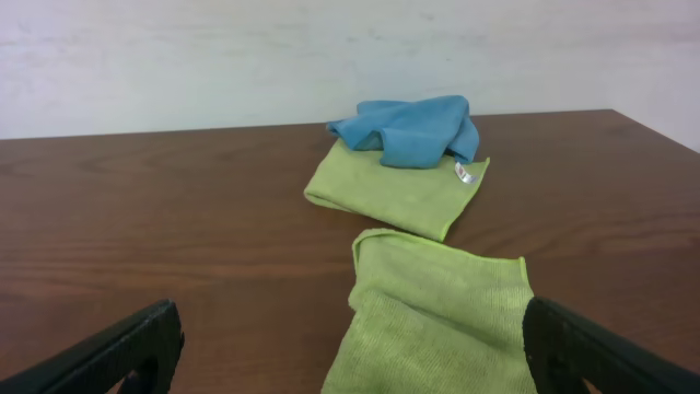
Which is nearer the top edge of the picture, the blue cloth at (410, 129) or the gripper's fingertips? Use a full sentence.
The blue cloth at (410, 129) is nearer the top of the picture than the gripper's fingertips.
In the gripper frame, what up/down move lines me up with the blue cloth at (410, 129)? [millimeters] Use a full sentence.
The gripper's vertical error to the blue cloth at (410, 129), expressed in its own frame, is 46 millimetres down.
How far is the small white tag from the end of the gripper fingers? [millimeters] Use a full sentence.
The small white tag sits 394 millimetres from the gripper's fingertips.
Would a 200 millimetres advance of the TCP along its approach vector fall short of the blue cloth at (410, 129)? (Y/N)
Y
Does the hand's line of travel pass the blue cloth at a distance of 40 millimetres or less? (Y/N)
N
